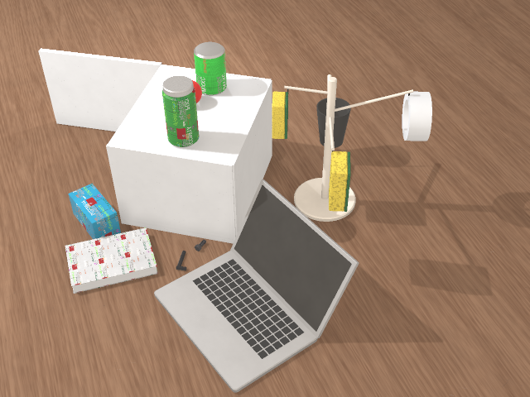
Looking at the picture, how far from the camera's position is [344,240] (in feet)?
5.660

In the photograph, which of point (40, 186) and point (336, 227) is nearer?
point (336, 227)

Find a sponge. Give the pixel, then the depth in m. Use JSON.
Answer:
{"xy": [280, 115], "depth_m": 1.585}

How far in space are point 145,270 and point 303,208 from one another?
0.423 m

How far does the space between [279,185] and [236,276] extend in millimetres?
342

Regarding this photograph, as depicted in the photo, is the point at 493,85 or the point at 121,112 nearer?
the point at 121,112

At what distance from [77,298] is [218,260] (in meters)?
0.326

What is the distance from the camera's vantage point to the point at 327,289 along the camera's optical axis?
1477 millimetres

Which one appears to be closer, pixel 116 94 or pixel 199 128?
pixel 199 128

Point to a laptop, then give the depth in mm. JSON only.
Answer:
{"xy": [261, 292], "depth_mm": 1590}

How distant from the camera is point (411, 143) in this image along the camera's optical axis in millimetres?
2000

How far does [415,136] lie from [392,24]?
3.312 ft

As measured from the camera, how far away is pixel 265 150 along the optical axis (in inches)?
73.40

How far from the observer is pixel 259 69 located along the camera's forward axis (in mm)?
2289

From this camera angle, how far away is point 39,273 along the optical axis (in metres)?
1.655

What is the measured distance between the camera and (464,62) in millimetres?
2308

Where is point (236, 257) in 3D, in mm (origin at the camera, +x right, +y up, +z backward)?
(-67, -138, -1670)

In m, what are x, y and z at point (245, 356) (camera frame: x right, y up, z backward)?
(-0.040, -0.325, -1.466)

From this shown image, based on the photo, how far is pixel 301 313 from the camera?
1528mm
